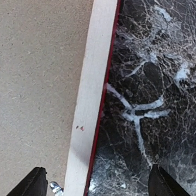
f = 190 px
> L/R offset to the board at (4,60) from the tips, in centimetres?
Left 7.5 cm
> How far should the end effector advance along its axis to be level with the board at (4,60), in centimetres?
6.8 cm
